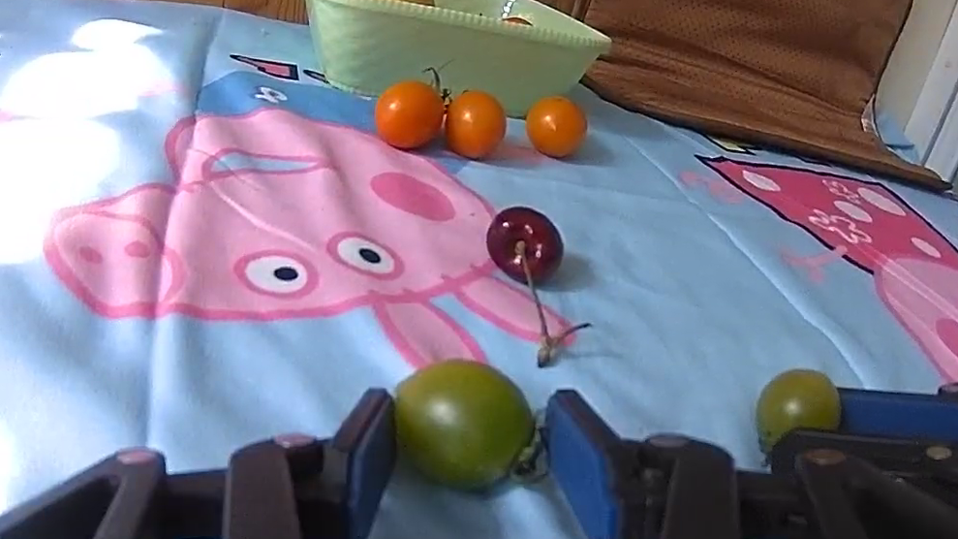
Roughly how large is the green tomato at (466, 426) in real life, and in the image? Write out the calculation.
True span ≈ 3.0 cm
Opposite edges: (404, 381), (515, 461)
Span in the image = √((515 - 404)² + (461 - 381)²) = 137 px
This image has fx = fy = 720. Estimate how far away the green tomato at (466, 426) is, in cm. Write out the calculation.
Distance from the camera = focal length × true span / span in the image = 720 × 3.0 / 137 = 15.8 cm
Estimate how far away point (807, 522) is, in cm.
8.2
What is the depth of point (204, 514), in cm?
8.9
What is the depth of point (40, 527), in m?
0.071
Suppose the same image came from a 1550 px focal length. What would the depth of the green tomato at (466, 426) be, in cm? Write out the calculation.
Distance from the camera = focal length × true span / span in the image = 1550 × 3.0 / 137 = 33.9 cm
